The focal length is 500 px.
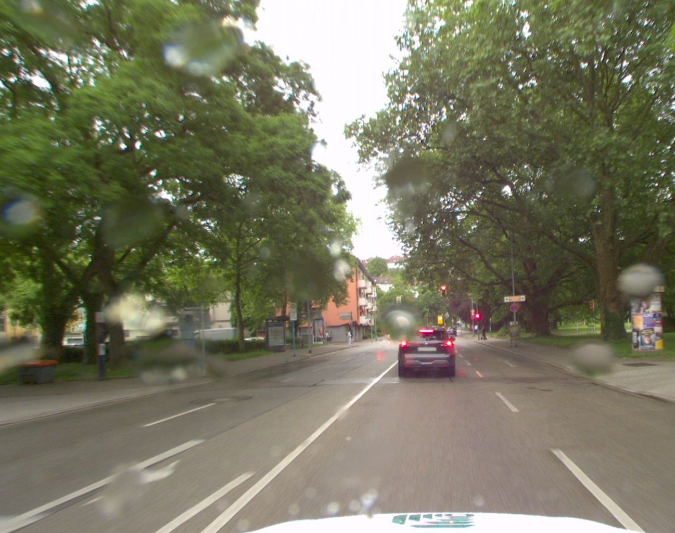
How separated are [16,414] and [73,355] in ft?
60.4

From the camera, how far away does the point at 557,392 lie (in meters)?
10.9

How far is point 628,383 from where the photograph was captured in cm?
1187

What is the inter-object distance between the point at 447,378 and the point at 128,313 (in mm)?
18206

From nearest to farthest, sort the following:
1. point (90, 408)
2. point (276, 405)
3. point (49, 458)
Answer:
point (49, 458) < point (276, 405) < point (90, 408)

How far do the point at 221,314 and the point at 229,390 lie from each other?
61364 mm

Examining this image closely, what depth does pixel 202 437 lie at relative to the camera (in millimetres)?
7768

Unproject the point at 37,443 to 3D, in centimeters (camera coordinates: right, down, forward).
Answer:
(-448, 270, 840)

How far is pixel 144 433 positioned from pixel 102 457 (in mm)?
1621

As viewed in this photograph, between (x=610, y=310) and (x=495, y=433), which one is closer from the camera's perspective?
(x=495, y=433)

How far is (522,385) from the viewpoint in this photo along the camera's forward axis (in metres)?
12.7

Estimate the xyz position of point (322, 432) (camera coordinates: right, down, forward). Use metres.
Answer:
(-0.18, 2.44, 7.46)

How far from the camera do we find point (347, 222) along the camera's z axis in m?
47.8

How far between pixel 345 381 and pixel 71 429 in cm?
754

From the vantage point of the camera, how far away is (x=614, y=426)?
6627mm

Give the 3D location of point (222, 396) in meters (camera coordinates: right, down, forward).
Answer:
(-2.86, 3.35, 13.52)

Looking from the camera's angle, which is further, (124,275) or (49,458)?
(124,275)

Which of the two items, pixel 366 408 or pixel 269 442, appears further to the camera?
pixel 366 408

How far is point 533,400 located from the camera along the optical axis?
9.78 metres

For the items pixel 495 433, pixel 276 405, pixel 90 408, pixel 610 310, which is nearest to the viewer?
pixel 495 433

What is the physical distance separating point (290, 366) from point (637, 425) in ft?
65.1

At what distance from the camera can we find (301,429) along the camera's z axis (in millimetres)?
7777

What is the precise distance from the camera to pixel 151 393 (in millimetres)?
15703
